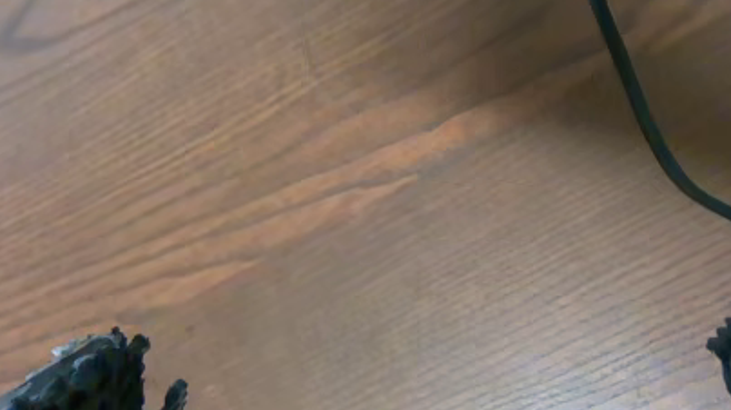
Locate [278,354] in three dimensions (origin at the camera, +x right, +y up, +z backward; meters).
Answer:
(-0.047, -0.081, -0.336)

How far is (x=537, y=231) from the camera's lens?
29.1 centimetres

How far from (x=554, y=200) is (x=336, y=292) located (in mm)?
126

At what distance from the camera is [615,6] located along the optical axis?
0.290 meters

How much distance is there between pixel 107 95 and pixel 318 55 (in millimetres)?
158

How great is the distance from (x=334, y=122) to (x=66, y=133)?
20.3 centimetres

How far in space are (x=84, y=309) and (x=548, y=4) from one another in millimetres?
336

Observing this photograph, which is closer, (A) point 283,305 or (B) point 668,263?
(B) point 668,263

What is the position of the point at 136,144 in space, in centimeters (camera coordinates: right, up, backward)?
(-14.8, 4.0, -39.5)

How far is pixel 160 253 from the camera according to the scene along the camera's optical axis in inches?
14.77

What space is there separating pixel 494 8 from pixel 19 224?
1.141ft

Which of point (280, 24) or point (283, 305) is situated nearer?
point (283, 305)

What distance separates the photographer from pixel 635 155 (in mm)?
278

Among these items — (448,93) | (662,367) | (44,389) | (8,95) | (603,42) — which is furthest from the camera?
(8,95)

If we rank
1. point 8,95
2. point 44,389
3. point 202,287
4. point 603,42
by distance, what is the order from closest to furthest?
point 44,389 < point 603,42 < point 202,287 < point 8,95

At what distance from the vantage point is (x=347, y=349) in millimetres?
321

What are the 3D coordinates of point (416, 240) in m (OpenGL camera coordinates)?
(0.028, -0.018, -0.315)

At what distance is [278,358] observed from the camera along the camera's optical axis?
33.6 centimetres

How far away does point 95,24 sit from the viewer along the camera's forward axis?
0.425 metres

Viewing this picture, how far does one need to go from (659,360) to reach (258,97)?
262 mm

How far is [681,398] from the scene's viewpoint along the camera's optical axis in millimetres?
259

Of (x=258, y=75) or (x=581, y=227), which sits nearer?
(x=581, y=227)

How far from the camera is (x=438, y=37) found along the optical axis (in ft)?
1.068
